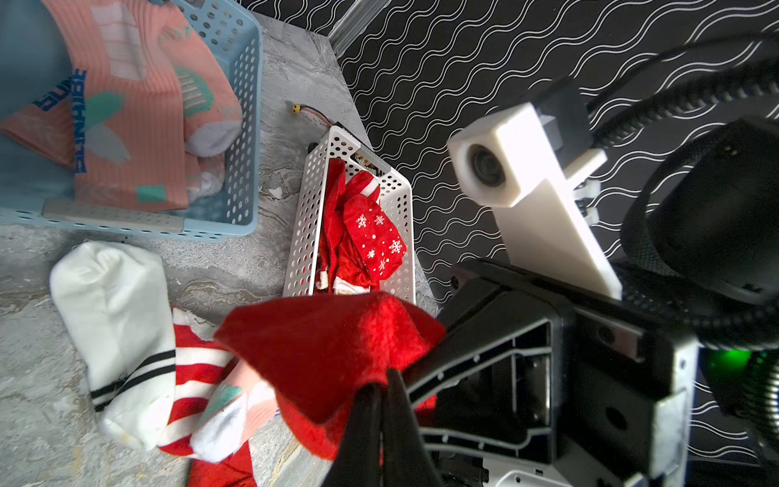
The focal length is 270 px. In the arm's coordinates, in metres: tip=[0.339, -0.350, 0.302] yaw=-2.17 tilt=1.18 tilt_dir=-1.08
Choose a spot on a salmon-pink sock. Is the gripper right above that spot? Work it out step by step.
Salmon-pink sock: pixel (128, 110)
Spot straight below the gripper: (180, 386)
Error right in the picture ≈ -0.108 m
Error up in the picture ≈ 0.212 m
Picture right, in the arm's axes = (cos(yaw), sin(yaw)) = (cos(-2.17), sin(-2.17)) = (-0.564, -0.826)
Picture up, in the arm's axes = (-sin(yaw), cos(yaw)) = (0.826, -0.564)
Move = error right × picture right + error up × picture up = -0.108 × (-0.564, -0.826) + 0.212 × (0.826, -0.564) = (0.236, -0.030) m
Goal = tip + move = (0.339, -0.350) + (0.236, -0.030) = (0.575, -0.380) m
Length of the move = √(0.236² + (-0.030)²) = 0.238 m
Lined up (within 0.02 m)? 0.238 ≥ 0.02, so no
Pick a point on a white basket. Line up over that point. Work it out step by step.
White basket: pixel (339, 144)
Spot straight below the gripper: (180, 386)
Error right in the picture ≈ 0.122 m
Error up in the picture ≈ 0.333 m
Picture right, in the arm's axes = (cos(yaw), sin(yaw)) = (cos(-2.17), sin(-2.17)) = (-0.564, -0.826)
Picture up, in the arm's axes = (-sin(yaw), cos(yaw)) = (0.826, -0.564)
Move = error right × picture right + error up × picture up = 0.122 × (-0.564, -0.826) + 0.333 × (0.826, -0.564) = (0.206, -0.289) m
Goal = tip + move = (0.339, -0.350) + (0.206, -0.289) = (0.545, -0.639) m
Length of the move = √(0.206² + (-0.289)²) = 0.355 m
Already lined up (within 0.02 m)? 0.355 ≥ 0.02, so no
